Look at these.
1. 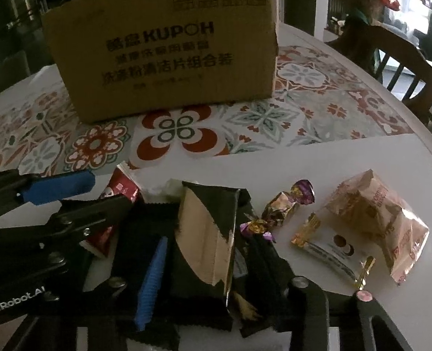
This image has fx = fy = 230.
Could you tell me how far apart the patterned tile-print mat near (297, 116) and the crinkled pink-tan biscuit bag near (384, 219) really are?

The 3D distance between the patterned tile-print mat near (297, 116) and the crinkled pink-tan biscuit bag near (384, 219) comes to 0.150 metres.

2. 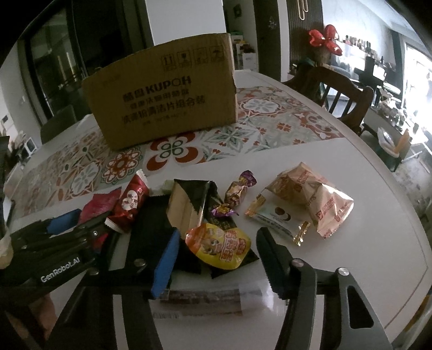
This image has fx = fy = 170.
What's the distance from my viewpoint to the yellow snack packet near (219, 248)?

The yellow snack packet near (219, 248) sits 0.108 metres from the camera.

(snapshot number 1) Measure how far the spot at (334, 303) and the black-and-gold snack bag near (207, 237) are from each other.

In the real scene, the spot at (334, 303) and the black-and-gold snack bag near (207, 237) are separated by 0.075 metres, point to point.

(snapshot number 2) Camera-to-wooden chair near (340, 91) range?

The wooden chair near (340, 91) sits 0.355 metres from the camera.

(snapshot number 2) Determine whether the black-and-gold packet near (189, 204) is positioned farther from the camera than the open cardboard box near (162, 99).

nope

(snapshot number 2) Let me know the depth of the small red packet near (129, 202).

The camera sees the small red packet near (129, 202) at a depth of 0.146 metres.

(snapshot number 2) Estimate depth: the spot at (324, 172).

Measured from the camera, the spot at (324, 172) is 0.175 metres away.

